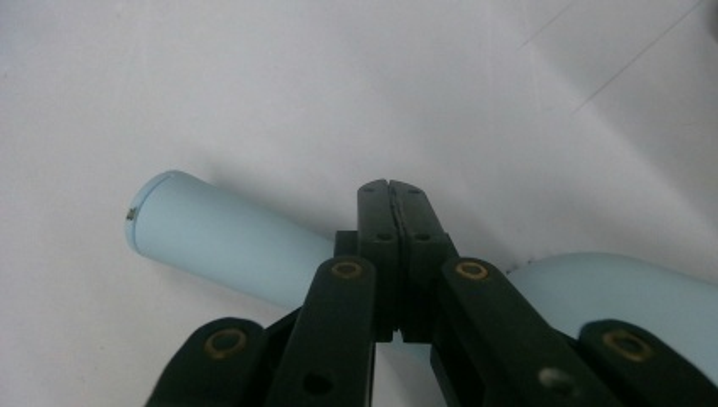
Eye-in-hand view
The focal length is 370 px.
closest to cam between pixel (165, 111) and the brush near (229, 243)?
the brush near (229, 243)
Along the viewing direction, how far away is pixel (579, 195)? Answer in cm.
12.9 centimetres
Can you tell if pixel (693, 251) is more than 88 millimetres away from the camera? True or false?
true
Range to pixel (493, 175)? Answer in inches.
5.2 inches
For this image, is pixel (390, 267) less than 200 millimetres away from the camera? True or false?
true
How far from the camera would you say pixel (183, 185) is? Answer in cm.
12.9 centimetres
